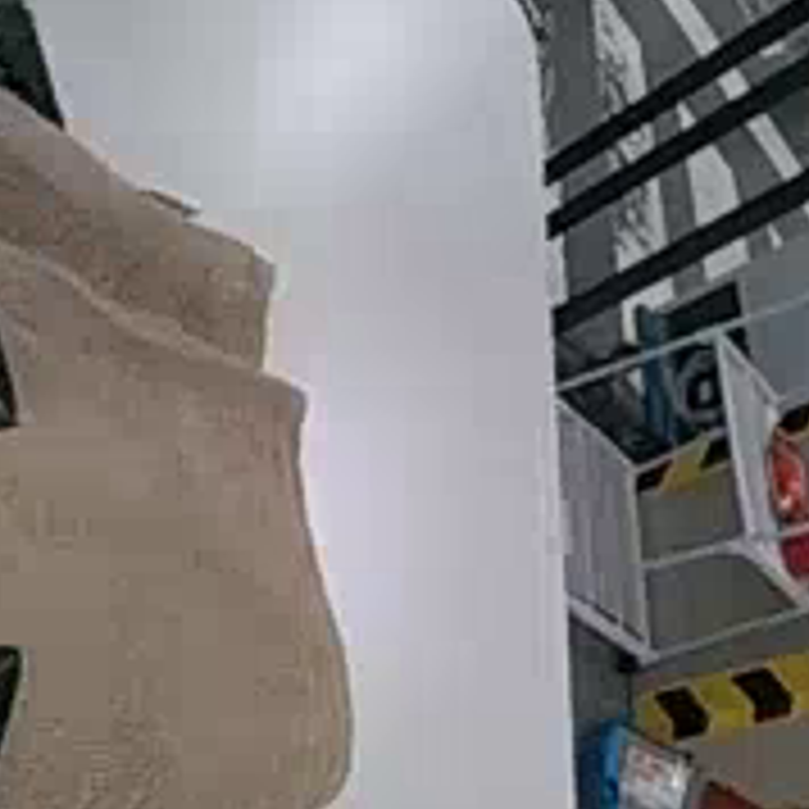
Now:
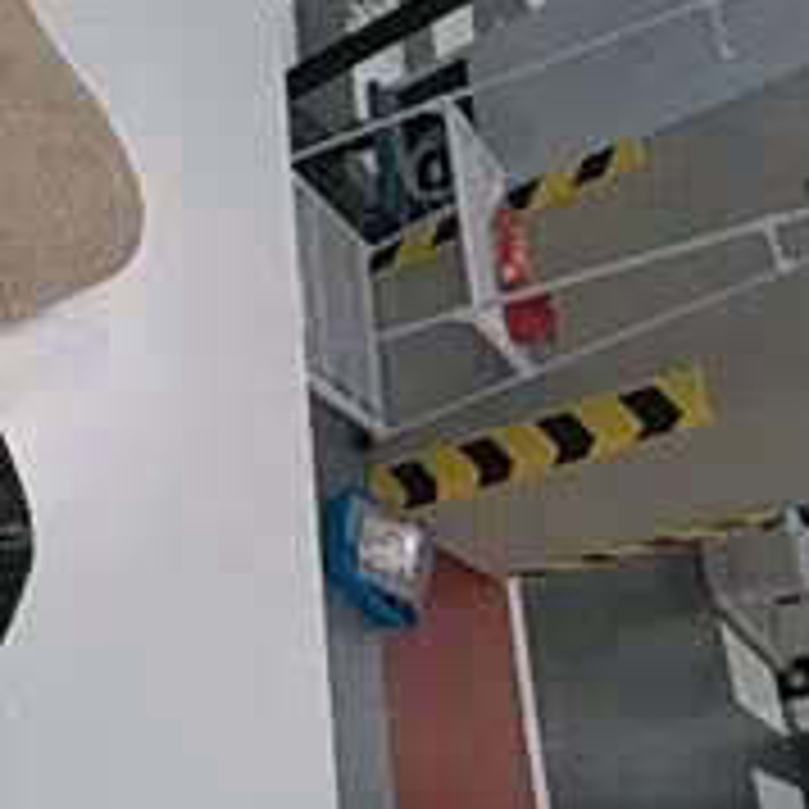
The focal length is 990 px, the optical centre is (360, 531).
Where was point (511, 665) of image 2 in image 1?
out of view
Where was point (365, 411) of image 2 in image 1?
[630, 635]
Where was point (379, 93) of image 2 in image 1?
[646, 315]
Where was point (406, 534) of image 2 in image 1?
[673, 770]
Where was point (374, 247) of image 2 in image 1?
[641, 468]
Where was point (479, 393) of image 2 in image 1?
[755, 621]
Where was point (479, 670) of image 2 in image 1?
out of view
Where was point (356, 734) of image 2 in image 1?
out of view
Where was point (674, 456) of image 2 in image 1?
out of view
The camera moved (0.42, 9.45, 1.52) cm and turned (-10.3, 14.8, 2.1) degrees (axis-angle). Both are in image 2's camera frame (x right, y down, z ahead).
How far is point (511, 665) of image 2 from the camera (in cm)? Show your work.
Same point in image 1: out of view, so can't triangulate
Depth by eye ~ 306.4 cm
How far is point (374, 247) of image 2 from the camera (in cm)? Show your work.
Same point in image 1: (641, 468)
Lens distortion: small
Without the rotation = (641, 468) rotated by (10.3, -14.8, -2.1) degrees = (376, 285)
Disparity in y = 285 - 247 = 38 px
Pixels from centre = 285 - 531 = -246 px
Depth = (focal length * move down - pixels from centre * move ahead) / disparity = (990 * 9.45 - (-246) * 1.52) / 38 = (9355.5 - (-373.92)) / 38 = 9729.42 / 38 = 256.0 cm
